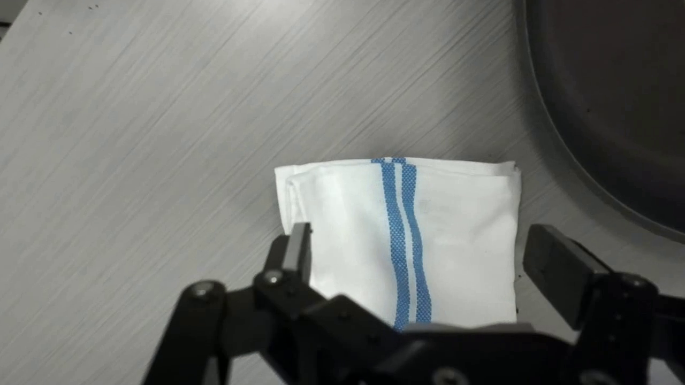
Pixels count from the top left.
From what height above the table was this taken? approx. 10.8 inches
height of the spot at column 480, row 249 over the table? approx. 0.8 inches
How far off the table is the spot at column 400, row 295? approx. 1.7 inches
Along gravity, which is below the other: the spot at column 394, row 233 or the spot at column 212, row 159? the spot at column 212, row 159
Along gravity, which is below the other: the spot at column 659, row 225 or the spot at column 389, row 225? the spot at column 389, row 225
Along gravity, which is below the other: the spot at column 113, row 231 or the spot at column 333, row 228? the spot at column 113, row 231
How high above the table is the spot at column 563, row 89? approx. 0.7 inches
